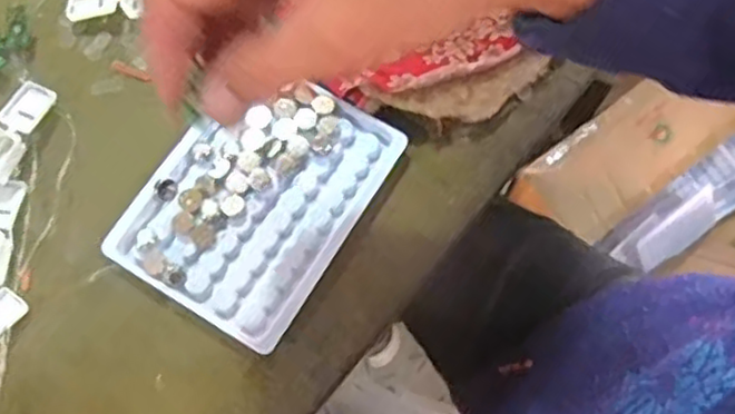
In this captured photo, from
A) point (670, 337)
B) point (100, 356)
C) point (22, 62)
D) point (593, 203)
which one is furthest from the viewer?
point (593, 203)

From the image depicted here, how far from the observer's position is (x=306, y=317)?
1.196ft

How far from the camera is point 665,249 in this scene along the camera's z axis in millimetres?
1014

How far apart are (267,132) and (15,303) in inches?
5.68

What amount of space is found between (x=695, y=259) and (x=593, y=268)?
0.581 metres

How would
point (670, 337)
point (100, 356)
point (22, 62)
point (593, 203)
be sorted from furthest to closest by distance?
point (593, 203), point (670, 337), point (22, 62), point (100, 356)

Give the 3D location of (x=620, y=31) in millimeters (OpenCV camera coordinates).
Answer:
(91, -63, 274)

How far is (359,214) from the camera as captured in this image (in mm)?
377

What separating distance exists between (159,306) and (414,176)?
140 millimetres

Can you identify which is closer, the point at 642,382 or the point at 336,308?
the point at 336,308

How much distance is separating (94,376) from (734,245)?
2.964ft

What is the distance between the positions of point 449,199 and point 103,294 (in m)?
0.174

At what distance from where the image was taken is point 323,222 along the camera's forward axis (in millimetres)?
378

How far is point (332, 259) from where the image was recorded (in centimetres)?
37.3

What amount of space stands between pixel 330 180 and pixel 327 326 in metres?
0.074

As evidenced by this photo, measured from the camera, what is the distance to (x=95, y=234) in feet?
1.220

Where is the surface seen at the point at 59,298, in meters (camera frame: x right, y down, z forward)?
(-0.146, 0.043, 0.363)

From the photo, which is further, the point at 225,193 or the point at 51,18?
the point at 51,18

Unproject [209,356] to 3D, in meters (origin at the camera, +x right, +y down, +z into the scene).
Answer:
(-0.074, 0.070, 0.358)

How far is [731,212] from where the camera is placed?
103.9 cm

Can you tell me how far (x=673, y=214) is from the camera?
101.5 centimetres

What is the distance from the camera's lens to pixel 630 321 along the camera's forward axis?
0.490m
